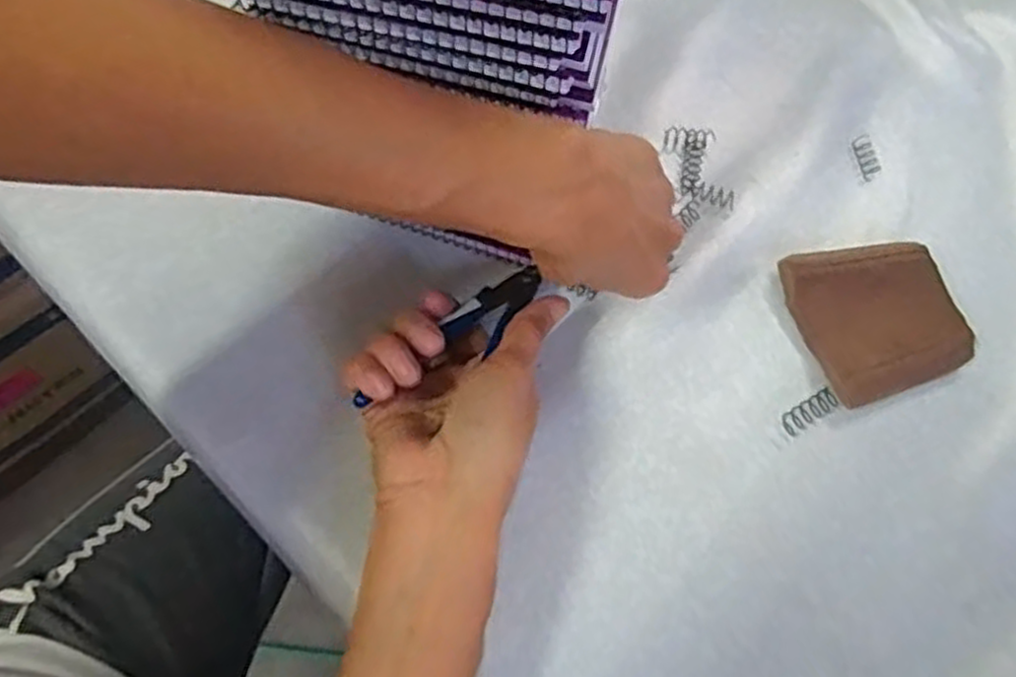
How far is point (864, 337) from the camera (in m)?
0.425
